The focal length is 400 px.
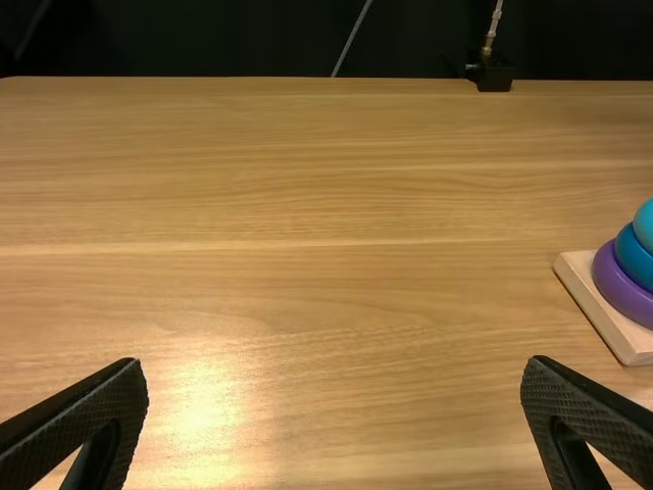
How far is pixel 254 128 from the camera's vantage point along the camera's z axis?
45.1 cm

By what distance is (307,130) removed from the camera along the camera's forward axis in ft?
1.48

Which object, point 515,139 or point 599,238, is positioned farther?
point 515,139

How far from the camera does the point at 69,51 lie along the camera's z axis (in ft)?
1.89

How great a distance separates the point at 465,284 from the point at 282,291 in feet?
0.43

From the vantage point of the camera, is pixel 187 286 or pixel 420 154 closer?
pixel 187 286

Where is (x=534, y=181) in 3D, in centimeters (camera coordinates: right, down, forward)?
(20.0, -6.1, 38.9)

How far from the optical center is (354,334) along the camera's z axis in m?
0.25

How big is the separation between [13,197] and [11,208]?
0.055ft

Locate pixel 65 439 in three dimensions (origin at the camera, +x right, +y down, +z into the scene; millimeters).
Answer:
(-40, 30, 60)

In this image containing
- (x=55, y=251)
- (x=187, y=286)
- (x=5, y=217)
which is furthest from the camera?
(x=5, y=217)

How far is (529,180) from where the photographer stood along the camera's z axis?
391mm

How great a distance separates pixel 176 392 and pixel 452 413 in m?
0.15

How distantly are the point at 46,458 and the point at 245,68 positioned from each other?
619mm

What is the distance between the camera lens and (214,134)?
0.44m

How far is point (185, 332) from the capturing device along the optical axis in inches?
9.77

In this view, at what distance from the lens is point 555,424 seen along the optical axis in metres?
0.07

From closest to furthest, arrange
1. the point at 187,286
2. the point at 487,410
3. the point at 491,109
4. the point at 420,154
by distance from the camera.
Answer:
1. the point at 487,410
2. the point at 187,286
3. the point at 420,154
4. the point at 491,109

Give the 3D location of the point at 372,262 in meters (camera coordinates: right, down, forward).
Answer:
(0.032, 0.015, 0.299)

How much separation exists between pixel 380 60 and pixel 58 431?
62.6cm

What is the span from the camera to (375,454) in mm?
198

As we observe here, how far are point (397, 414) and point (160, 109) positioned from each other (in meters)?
0.44

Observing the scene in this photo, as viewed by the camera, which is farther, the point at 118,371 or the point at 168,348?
the point at 168,348
